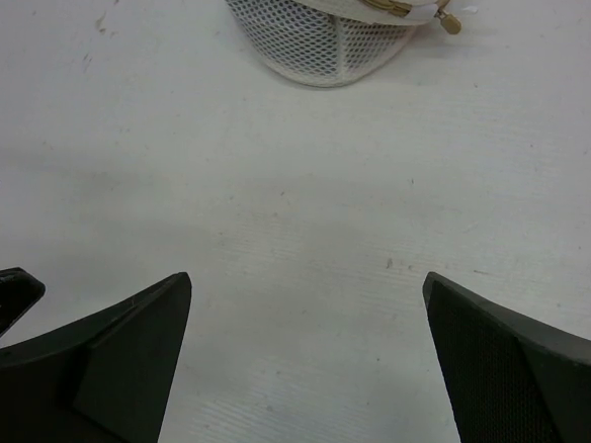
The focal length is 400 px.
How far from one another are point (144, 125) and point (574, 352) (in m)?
0.376

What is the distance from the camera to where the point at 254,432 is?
28.2 centimetres

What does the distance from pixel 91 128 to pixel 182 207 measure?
137mm

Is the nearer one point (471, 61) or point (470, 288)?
point (470, 288)

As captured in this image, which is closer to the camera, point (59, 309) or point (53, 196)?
point (59, 309)

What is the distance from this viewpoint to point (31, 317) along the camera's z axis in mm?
353

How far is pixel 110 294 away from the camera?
339 mm

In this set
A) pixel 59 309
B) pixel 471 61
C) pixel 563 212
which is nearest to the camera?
pixel 563 212

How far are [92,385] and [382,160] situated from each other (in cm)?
26.6

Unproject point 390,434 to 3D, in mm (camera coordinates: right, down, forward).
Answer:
(63, 142, 260)

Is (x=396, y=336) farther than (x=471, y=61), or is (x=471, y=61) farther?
(x=471, y=61)

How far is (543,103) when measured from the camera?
29.0 centimetres

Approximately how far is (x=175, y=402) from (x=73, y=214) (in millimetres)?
195

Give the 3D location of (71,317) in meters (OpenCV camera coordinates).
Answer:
(-0.192, 0.082, 0.343)

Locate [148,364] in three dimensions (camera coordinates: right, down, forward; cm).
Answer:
(-4.1, 4.0, 11.1)

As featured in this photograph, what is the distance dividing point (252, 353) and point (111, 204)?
0.187m

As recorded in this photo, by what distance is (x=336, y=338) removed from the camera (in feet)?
0.935

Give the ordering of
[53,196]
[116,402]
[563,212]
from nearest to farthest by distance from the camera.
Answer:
[116,402] < [563,212] < [53,196]

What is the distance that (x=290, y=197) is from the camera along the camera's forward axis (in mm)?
321

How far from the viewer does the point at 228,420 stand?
0.289 m

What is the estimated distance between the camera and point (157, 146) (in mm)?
366

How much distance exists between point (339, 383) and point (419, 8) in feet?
0.872

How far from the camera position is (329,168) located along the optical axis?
1.048ft
